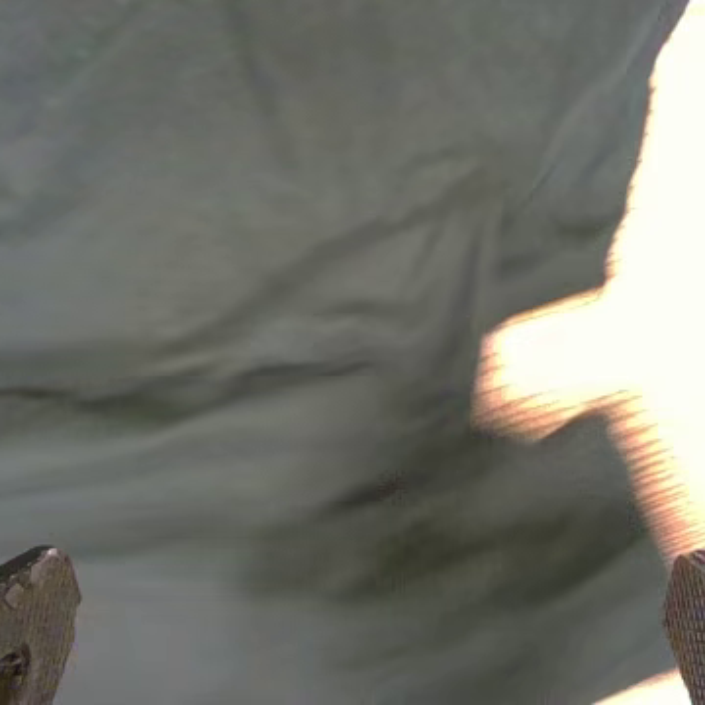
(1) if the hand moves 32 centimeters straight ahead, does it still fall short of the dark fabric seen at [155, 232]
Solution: No.
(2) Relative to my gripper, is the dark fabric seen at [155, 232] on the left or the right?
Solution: Left.
